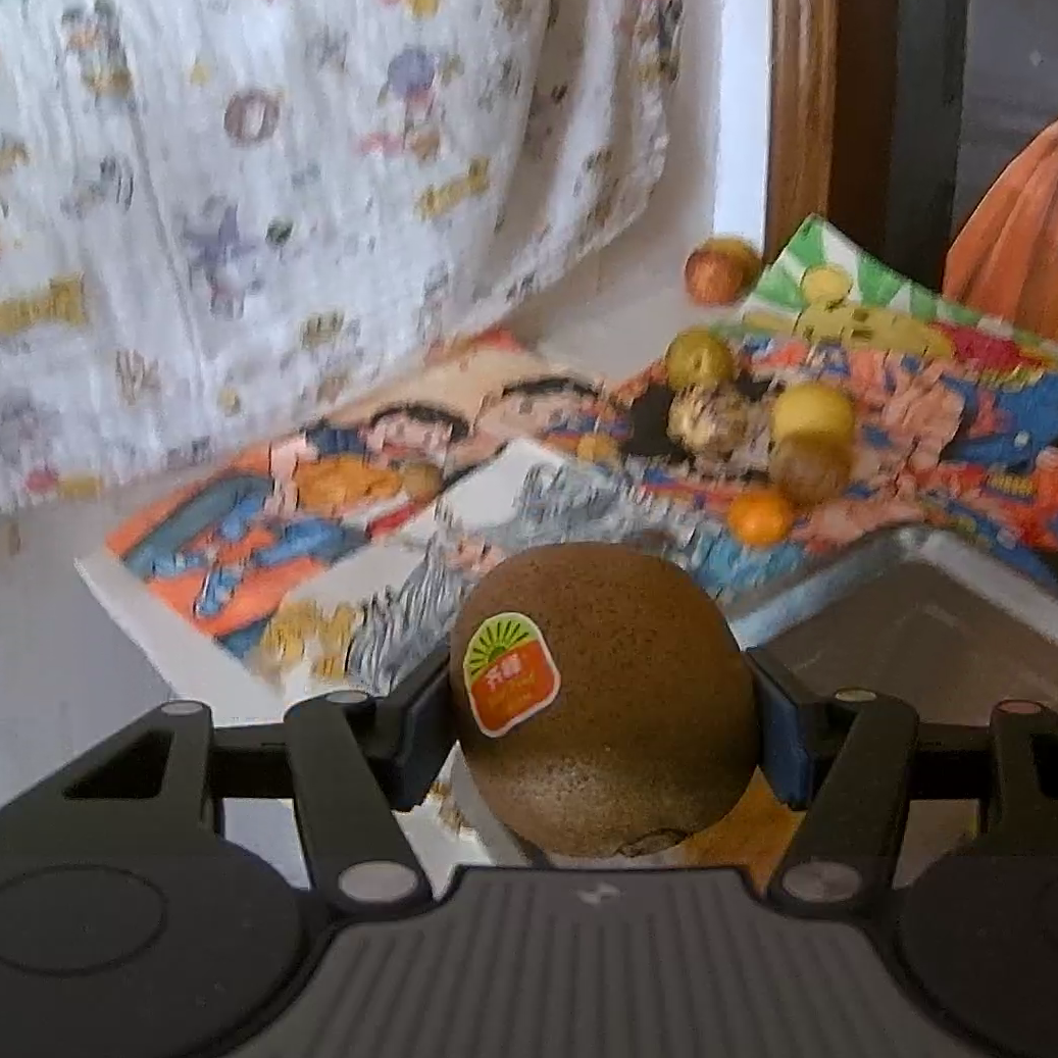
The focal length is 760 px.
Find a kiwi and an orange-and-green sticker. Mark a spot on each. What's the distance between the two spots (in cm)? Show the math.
Kiwi: at (642, 749), depth ~ 11.1 cm
Orange-and-green sticker: at (511, 679), depth ~ 11.9 cm
Gap in the image plane ~ 2.3 cm
Depth gap = 11.9 - 11.1 = 0.8 cm
Total distance = sqrt(gap in the image plane**2 + depth gap**2) = sqrt(2.3**2 + 0.8**2) = 2.4 cm
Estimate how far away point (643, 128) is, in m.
0.673
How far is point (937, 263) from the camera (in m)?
0.936
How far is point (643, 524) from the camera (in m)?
0.441
